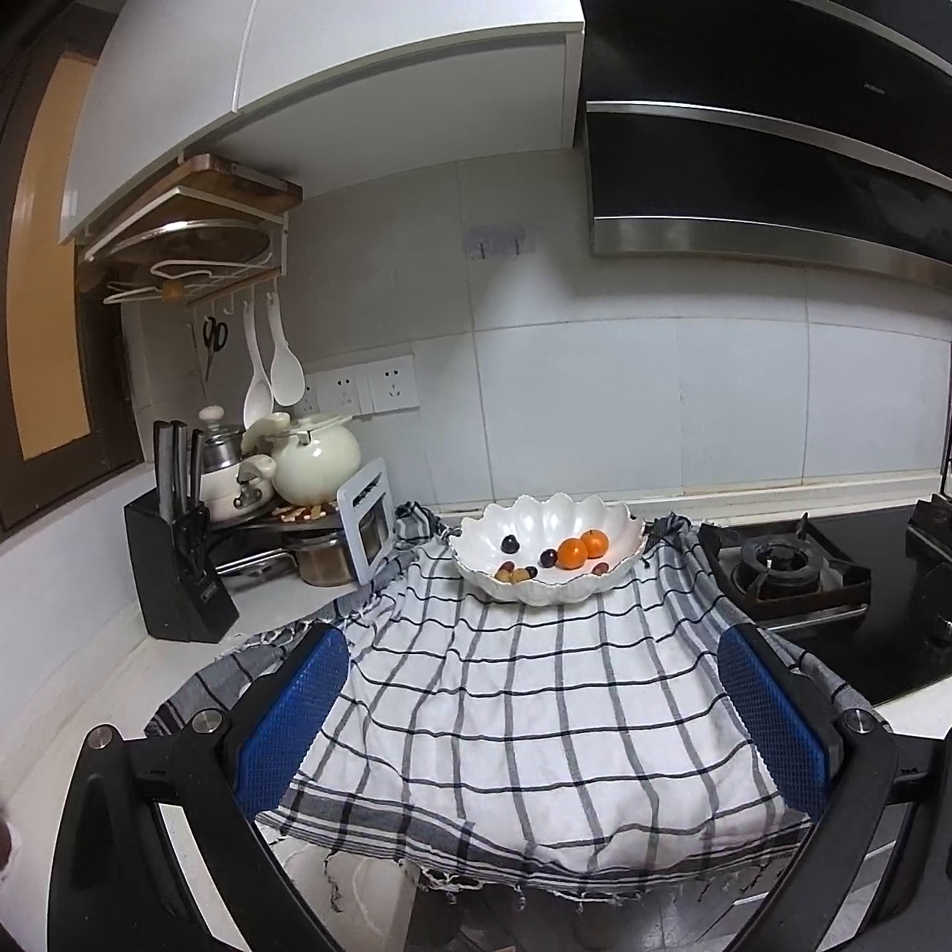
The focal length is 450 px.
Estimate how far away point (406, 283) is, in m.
0.670
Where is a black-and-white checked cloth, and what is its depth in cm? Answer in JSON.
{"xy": [559, 748], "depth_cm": 36.5}
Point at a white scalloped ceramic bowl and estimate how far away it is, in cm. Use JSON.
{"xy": [539, 526], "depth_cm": 75.6}
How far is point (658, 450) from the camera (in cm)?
75.9
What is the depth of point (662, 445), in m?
0.755
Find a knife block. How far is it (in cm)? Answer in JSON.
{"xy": [185, 603], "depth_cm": 49.5}
